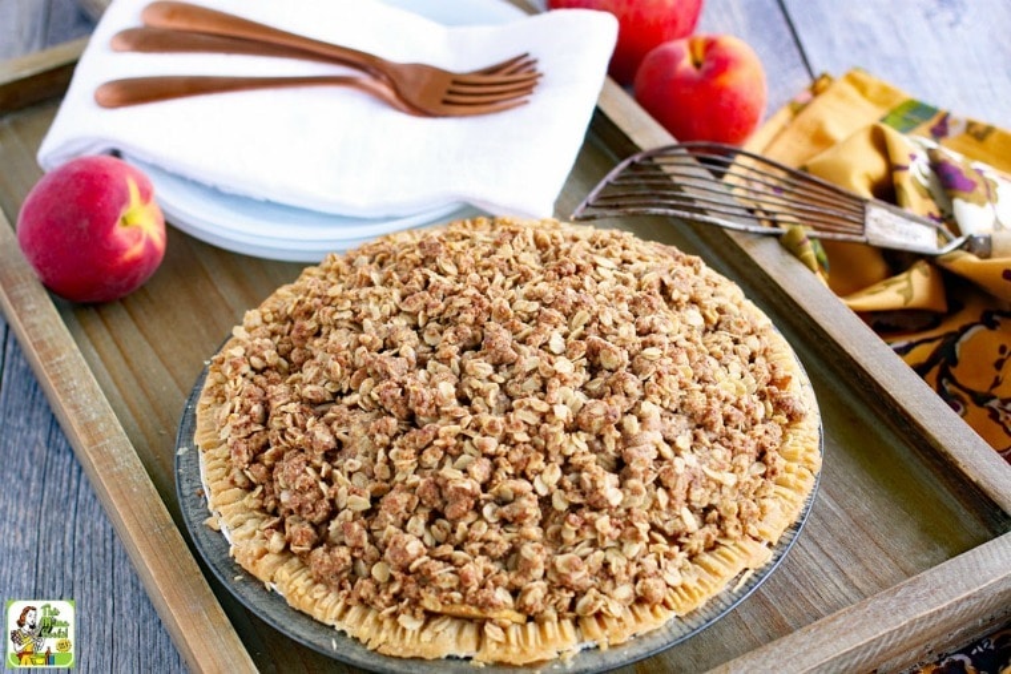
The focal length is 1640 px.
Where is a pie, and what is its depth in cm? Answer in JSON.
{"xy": [504, 442], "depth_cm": 60.6}
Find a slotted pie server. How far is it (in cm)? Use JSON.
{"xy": [764, 202], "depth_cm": 76.4}
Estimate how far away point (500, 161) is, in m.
0.780
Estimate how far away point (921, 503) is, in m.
0.684
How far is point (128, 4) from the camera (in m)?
0.845
